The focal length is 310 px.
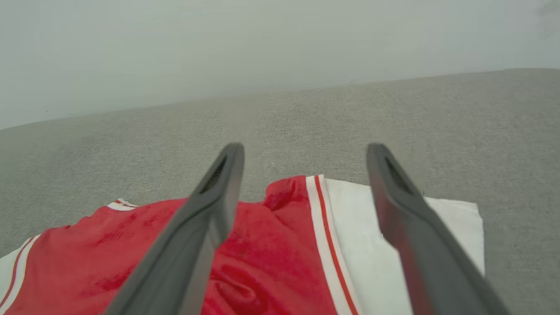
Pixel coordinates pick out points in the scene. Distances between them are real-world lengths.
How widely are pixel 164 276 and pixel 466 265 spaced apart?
0.065 metres

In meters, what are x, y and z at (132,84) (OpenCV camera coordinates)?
(-0.331, -0.166, 0.701)

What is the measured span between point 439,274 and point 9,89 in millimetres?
1015

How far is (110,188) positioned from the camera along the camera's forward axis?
1.153ft

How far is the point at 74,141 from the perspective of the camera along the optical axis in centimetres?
46.7

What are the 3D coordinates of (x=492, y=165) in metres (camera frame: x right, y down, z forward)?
(0.191, 0.008, 0.264)

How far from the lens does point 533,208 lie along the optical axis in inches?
8.91

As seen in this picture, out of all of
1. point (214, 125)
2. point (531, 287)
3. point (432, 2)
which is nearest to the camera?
point (531, 287)

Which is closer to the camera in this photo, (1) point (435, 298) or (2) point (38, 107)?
(1) point (435, 298)

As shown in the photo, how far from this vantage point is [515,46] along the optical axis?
0.516m

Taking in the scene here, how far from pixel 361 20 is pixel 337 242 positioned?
1.455 feet

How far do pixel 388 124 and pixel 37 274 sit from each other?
0.360m

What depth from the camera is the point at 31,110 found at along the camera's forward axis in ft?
2.635

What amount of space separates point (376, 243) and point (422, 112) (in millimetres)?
187

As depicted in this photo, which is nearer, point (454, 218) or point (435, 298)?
point (435, 298)

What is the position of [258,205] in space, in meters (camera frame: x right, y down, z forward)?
(-0.017, 0.038, 0.253)

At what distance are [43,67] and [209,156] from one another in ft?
2.015

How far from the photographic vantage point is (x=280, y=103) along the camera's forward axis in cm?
42.4

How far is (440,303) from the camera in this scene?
0.063 metres

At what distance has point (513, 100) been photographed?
0.333 meters

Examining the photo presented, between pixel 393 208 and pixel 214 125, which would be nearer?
pixel 393 208

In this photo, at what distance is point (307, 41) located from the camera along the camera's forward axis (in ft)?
1.879

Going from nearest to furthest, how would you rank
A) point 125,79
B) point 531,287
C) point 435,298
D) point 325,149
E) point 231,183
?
point 435,298 → point 231,183 → point 531,287 → point 325,149 → point 125,79
